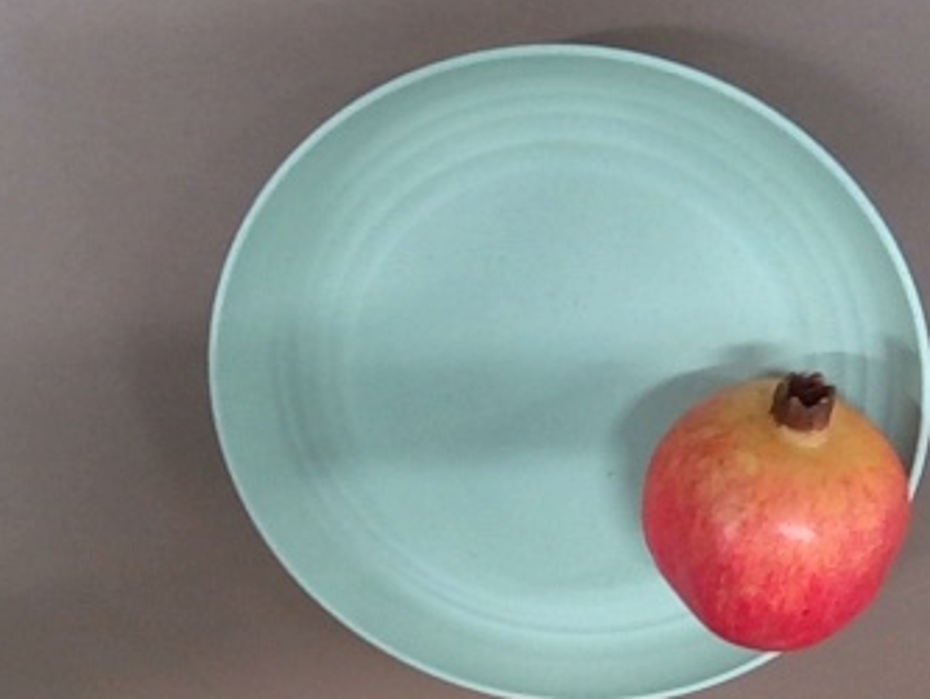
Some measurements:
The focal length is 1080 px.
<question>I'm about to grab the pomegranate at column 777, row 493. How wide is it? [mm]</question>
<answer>74</answer>
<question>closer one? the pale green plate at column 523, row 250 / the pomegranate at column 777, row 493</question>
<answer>pomegranate</answer>
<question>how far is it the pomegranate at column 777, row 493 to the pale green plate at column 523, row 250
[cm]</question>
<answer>11.1</answer>
